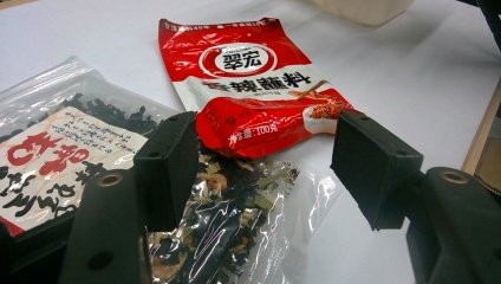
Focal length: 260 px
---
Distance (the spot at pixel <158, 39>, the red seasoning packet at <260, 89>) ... 15.0 cm
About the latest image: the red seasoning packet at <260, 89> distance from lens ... 24.5 cm
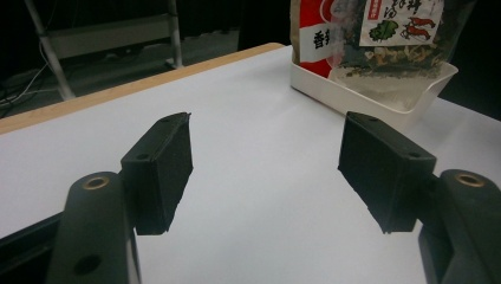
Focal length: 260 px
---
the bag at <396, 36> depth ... 36.8 cm
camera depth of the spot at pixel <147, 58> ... 209.8 cm
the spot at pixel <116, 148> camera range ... 33.1 cm
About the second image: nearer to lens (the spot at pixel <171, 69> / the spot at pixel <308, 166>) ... the spot at pixel <308, 166>
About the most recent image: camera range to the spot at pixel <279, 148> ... 35.9 cm
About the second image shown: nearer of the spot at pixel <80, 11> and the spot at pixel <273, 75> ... the spot at pixel <273, 75>
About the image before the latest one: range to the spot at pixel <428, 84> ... 28.7 cm
